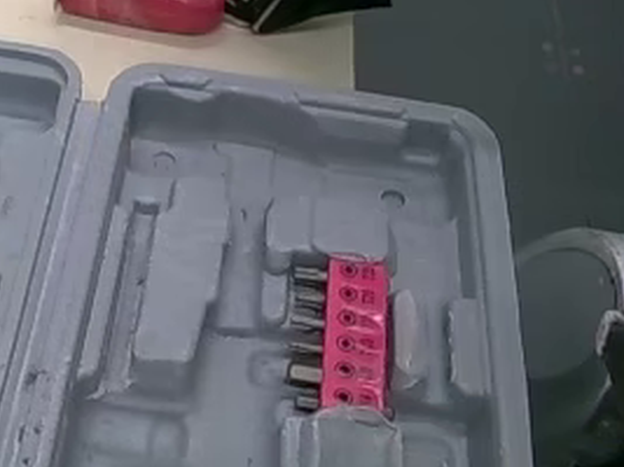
Operator: does pixel (178, 145) exceed 50 centimetres in distance from the camera
(1) No
(2) Yes
Robot: 1
Operator: does pixel (33, 194) exceed 57 centimetres in distance from the camera
(1) No
(2) Yes
Robot: 1
Operator: does pixel (302, 213) exceed 11 centimetres in distance from the camera
(1) Yes
(2) No
Robot: 1
Operator: does pixel (466, 272) exceed 40 centimetres in distance from the camera
(1) Yes
(2) No
Robot: 2
Operator: does pixel (101, 279) exceed 40 centimetres in distance from the camera
(1) Yes
(2) No
Robot: 2
Operator: does pixel (167, 414) exceed 13 centimetres in distance from the camera
(1) Yes
(2) No
Robot: 1
Operator: How far is pixel (466, 272) away from pixel (178, 145)?
(1) 14.0 centimetres
(2) 9.2 centimetres
Robot: 2
